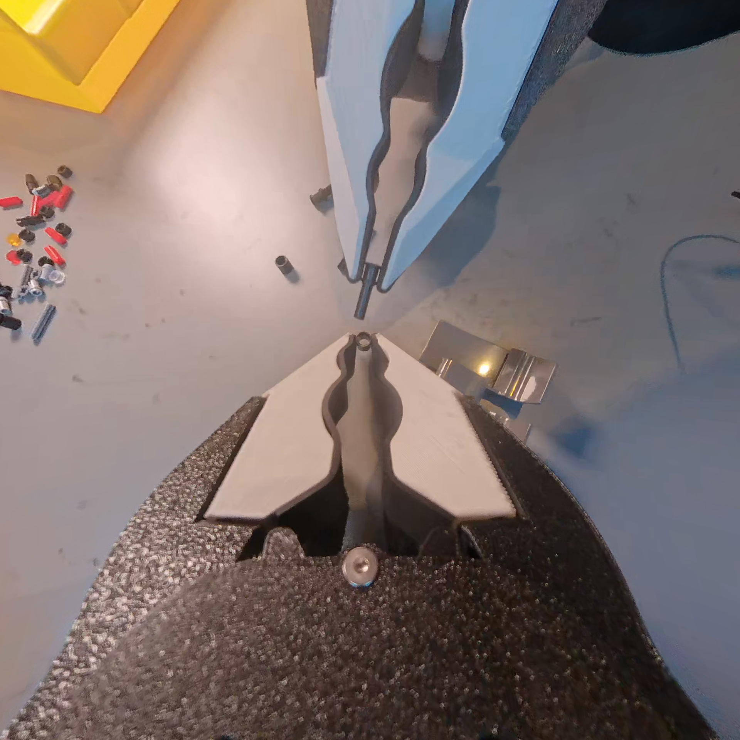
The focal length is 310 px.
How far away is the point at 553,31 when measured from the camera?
9.2 cm

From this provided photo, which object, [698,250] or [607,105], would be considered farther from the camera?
[607,105]

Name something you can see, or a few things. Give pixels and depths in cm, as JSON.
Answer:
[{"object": "grey table", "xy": [200, 360], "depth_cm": 17.2}, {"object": "small black sleeve", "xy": [364, 342], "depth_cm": 15.5}, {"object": "short black pin", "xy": [365, 294], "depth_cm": 13.2}]

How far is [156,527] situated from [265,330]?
123 mm

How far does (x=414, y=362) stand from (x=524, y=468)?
0.05 m

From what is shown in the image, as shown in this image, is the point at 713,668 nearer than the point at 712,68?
Yes

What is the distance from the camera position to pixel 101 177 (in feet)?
0.70

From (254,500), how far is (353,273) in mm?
92

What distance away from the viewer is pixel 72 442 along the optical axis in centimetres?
17.0

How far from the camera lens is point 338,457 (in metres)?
0.08

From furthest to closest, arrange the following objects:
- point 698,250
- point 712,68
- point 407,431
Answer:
point 712,68, point 698,250, point 407,431

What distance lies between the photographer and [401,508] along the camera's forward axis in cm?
7.3

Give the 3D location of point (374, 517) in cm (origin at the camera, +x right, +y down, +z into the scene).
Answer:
(0.2, 6.7, 14.1)

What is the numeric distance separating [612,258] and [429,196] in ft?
0.36

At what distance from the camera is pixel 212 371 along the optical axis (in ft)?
0.56

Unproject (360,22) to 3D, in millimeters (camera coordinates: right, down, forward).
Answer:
(-3, -105, 94)

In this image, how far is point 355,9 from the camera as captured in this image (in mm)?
92

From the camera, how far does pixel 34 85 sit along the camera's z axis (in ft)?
0.73
